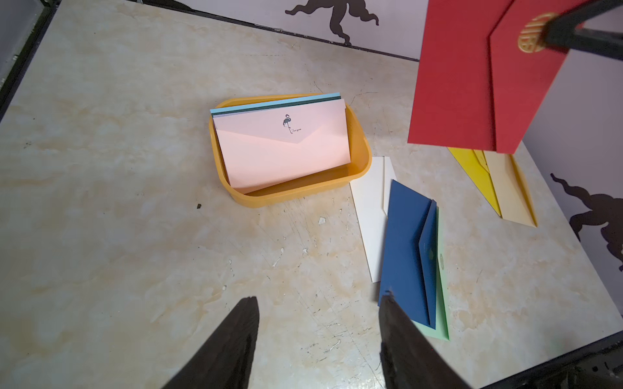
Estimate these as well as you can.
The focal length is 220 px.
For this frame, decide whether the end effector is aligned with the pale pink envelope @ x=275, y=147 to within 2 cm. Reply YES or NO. NO.
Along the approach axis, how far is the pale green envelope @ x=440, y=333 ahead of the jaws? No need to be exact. 15 cm.
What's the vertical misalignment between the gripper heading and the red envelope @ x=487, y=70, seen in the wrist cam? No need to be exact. Up: 9 cm.
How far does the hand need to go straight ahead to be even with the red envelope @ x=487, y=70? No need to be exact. 16 cm.
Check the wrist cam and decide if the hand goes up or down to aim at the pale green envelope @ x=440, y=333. Down.
